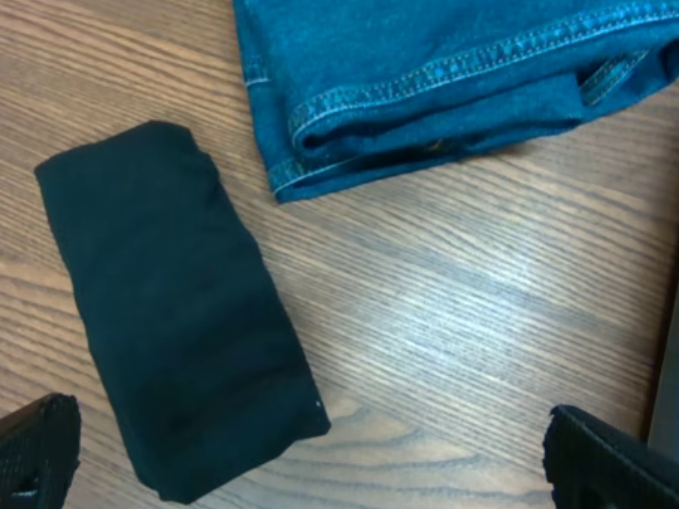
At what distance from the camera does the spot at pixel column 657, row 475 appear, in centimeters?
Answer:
6.9 centimeters
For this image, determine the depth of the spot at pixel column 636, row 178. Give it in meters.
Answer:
0.283 meters
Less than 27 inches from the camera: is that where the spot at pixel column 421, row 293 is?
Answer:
yes
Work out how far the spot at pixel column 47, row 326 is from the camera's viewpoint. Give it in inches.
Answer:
10.6 inches
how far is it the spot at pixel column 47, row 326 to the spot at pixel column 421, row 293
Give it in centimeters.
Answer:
21.4 centimeters
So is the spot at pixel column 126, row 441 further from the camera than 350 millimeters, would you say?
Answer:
no
